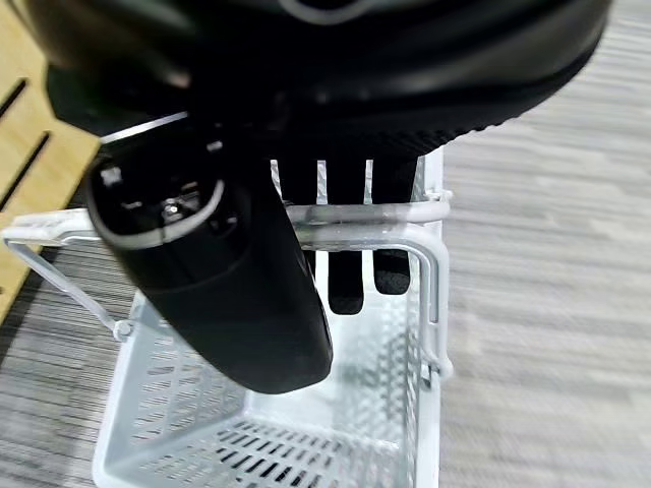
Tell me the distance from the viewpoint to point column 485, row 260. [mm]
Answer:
693 mm
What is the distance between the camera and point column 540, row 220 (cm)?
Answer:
73.8 cm
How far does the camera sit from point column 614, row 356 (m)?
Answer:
0.588 m
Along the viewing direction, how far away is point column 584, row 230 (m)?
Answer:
0.722 m
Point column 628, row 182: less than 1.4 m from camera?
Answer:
yes
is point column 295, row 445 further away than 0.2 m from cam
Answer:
yes
